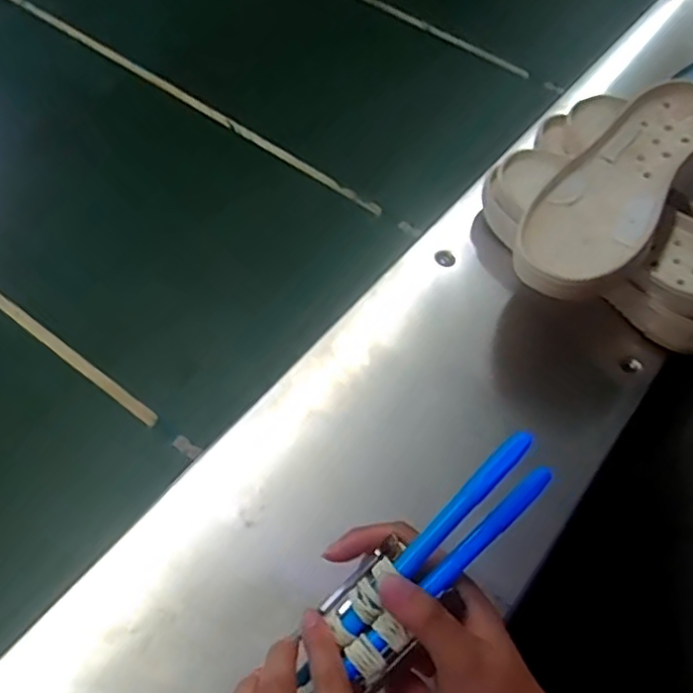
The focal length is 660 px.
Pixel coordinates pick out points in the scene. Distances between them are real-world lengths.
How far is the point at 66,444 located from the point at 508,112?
668 mm

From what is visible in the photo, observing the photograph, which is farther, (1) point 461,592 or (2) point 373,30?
(2) point 373,30

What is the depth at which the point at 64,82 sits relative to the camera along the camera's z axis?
75.2cm

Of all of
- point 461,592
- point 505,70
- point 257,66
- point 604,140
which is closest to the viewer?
point 461,592

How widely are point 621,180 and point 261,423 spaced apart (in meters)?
0.361

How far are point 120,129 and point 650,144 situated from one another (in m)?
0.520

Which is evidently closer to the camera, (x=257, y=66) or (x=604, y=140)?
(x=604, y=140)

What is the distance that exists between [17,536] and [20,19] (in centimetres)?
63.7

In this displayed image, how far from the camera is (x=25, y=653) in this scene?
0.388m

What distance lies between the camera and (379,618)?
0.302 m

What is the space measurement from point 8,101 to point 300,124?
0.445 metres

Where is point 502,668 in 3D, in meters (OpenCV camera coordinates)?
(0.072, 0.148, 0.296)

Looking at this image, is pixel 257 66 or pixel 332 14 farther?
pixel 257 66

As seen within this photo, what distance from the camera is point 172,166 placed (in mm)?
702

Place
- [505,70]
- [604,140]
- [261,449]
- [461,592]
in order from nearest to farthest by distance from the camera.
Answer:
[461,592] → [261,449] → [604,140] → [505,70]

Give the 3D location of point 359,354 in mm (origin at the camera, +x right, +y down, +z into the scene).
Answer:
(10, 7, 537)

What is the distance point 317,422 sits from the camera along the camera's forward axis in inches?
19.59

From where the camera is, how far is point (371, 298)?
56.4 cm

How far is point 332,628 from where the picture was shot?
0.307m

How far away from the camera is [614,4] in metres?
1.059

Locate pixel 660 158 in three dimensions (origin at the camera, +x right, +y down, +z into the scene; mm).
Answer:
(264, -158, 575)

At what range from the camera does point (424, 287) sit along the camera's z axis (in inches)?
22.89

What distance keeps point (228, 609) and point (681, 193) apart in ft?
1.643
